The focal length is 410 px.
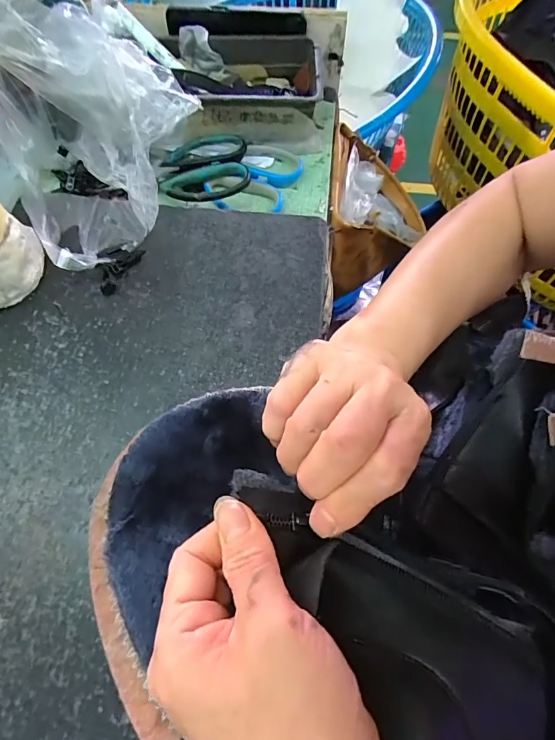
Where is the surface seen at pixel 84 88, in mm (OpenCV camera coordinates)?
(-186, -273, 382)

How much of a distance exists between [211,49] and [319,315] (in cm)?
36.1

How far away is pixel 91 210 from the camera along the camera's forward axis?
382 mm

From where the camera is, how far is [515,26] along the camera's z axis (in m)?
0.600

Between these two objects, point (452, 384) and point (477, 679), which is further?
point (452, 384)

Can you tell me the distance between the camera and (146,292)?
0.350m

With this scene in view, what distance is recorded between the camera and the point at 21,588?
25.6 cm

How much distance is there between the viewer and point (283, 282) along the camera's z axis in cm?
35.5

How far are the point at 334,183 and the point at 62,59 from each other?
0.273m

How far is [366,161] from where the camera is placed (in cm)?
50.3

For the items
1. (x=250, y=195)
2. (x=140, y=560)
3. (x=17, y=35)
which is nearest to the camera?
(x=140, y=560)

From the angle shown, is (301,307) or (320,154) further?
(320,154)

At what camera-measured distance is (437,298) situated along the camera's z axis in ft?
0.912

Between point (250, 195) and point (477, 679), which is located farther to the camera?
point (250, 195)

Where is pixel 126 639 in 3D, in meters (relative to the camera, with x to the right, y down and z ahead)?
(-0.082, 0.146, 0.231)

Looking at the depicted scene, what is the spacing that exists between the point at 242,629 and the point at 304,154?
47.3 centimetres

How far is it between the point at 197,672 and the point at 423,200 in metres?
1.585

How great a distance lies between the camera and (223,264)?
36.4 centimetres

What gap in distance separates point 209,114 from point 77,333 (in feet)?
0.924

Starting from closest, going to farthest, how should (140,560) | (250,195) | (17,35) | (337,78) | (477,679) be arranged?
1. (477,679)
2. (140,560)
3. (17,35)
4. (250,195)
5. (337,78)

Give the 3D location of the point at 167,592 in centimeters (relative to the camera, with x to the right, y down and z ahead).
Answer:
(-4.2, 8.5, 16.2)

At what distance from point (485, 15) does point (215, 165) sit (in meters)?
0.645

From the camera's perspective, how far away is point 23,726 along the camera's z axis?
228mm
